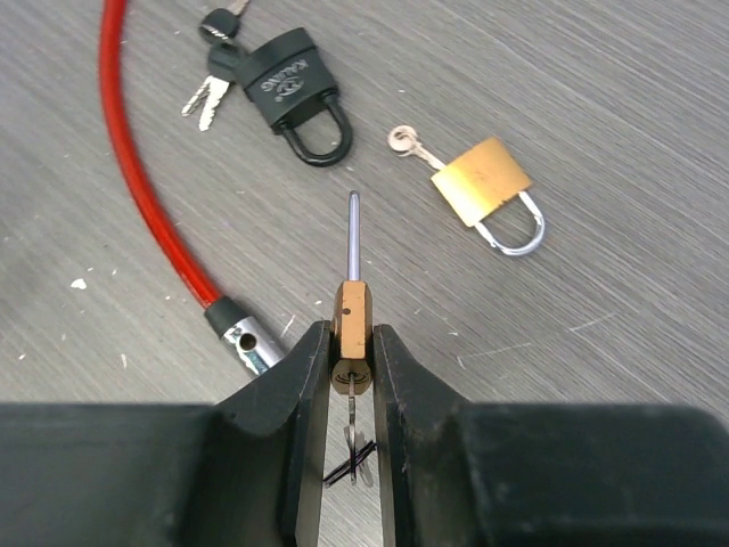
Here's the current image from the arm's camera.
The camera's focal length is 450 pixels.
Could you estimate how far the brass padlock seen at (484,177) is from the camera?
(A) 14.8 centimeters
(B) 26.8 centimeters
(B)

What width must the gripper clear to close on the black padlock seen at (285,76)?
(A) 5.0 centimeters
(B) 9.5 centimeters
(A)

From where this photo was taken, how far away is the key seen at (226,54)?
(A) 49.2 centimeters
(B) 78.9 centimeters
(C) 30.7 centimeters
(C)

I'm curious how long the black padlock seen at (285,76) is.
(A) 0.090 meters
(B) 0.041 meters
(A)

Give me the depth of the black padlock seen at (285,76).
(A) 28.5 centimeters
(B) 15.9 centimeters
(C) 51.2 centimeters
(A)

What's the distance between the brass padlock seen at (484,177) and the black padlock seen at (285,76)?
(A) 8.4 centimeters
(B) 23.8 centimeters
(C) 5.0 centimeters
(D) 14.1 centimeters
(D)

